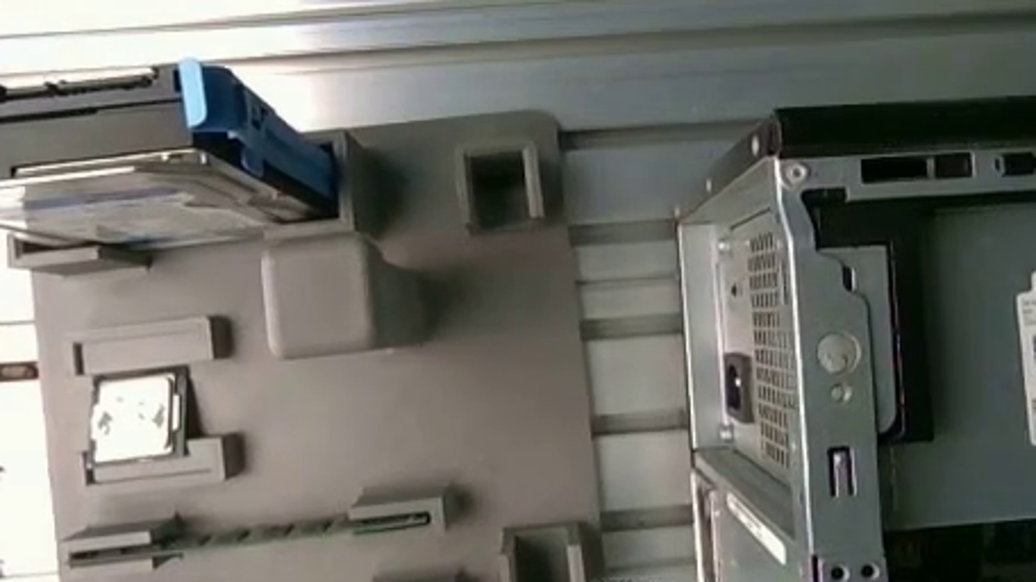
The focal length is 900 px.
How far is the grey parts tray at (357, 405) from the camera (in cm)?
36.3
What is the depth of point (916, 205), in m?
0.21
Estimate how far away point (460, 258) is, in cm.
36.7
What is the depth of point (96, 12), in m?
0.37
